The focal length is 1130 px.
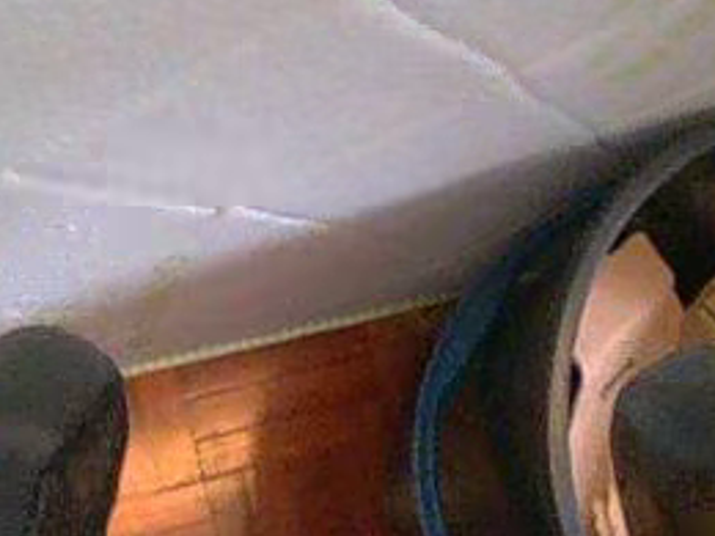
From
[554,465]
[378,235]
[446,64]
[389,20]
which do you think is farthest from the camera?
[378,235]

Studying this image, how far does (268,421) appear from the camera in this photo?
647mm

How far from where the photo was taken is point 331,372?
0.661m

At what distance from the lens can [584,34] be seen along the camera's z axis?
1.044ft

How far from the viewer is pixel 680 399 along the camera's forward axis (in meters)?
0.097

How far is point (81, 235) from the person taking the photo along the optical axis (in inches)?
13.87

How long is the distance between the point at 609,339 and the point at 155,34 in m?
0.322

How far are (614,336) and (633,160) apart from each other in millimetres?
78

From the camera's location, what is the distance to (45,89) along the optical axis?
237 millimetres

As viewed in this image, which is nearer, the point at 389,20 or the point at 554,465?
the point at 389,20

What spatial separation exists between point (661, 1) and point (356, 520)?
0.409 meters

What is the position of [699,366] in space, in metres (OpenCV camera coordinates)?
(0.030, 0.009, 0.100)

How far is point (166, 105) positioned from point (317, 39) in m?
0.040

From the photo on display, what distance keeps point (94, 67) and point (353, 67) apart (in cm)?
7.4

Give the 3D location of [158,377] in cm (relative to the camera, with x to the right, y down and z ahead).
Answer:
(-11.5, 6.3, 63.8)

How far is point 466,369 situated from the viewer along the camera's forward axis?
0.507 metres

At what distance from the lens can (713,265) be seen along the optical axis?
1.963ft

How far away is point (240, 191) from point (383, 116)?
5.6 cm

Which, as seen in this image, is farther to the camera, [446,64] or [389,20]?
[446,64]

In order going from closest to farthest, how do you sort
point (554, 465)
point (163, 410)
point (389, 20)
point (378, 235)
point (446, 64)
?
point (389, 20)
point (446, 64)
point (554, 465)
point (378, 235)
point (163, 410)

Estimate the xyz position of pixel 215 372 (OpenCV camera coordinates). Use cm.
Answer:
(-8.2, 6.1, 64.6)

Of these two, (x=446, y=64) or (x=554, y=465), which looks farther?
(x=554, y=465)

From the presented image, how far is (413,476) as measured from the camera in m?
0.556
